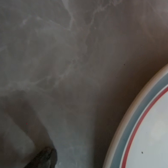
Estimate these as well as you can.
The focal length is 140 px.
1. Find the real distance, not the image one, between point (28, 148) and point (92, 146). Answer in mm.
About 43 millimeters, straight-line.
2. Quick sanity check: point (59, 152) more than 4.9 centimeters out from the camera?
Yes.
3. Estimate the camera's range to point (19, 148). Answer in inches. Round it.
Its depth is about 4 inches.
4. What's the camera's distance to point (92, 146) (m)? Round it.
The camera is 0.12 meters from point (92, 146).
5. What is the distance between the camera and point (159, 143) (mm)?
Maybe 130 millimeters.
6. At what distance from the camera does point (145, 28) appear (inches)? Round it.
I'd estimate 4 inches.
